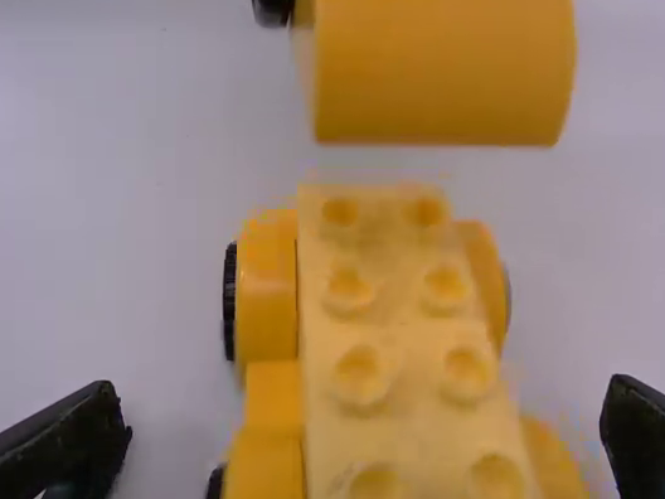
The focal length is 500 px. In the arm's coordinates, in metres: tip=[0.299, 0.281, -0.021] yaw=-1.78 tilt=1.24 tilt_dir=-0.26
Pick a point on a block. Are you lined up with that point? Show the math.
Block: at (414, 439)
Going straight down, the gripper lands at: (362, 406)
Error right in the picture ~ 0.004 m
Error up in the picture ~ -0.014 m
Picture right, in the arm's axes = (cos(yaw), sin(yaw)) = (cos(-1.78), sin(-1.78)) = (-0.208, -0.978)
Picture up, in the arm's axes = (-sin(yaw), cos(yaw)) = (0.978, -0.208)
Move = error right * picture right + error up * picture up = 0.004 * (-0.208, -0.978) + (-0.014) * (0.978, -0.208) = (-0.015, -0.001) m
New position = tip + move = (0.299, 0.281) + (-0.015, -0.001) = (0.284, 0.280) m
Length of the move = sqrt((-0.015)**2 + (-0.001)**2) = 0.015 m
Lined up (within 0.02 m)? 0.015 < 0.02, so yes
